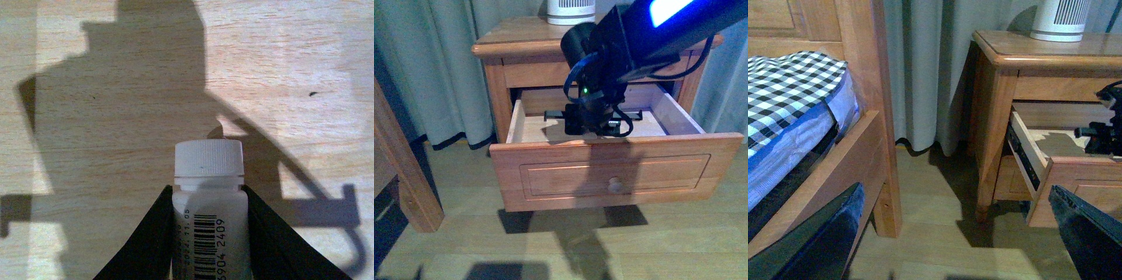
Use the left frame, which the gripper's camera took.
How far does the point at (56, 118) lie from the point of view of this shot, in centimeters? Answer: The point at (56, 118) sits about 12.0 centimeters away.
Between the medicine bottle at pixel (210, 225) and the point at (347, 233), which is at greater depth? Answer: The point at (347, 233), by depth.
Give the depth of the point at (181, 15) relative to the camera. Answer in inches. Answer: Depth: 4.8 inches.
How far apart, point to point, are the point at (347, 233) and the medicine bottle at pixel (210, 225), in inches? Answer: About 2.9 inches, straight-line.
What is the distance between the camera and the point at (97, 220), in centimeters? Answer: I'd say 11.5 centimeters.
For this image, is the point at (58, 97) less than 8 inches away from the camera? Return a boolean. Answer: true
